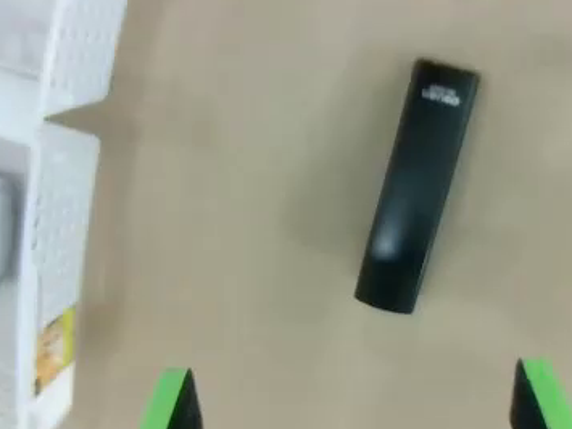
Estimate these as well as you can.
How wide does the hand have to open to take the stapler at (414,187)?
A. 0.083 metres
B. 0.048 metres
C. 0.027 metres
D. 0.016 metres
C. 0.027 metres
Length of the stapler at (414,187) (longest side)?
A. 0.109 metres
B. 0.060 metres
A. 0.109 metres
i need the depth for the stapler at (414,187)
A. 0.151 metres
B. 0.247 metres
B. 0.247 metres
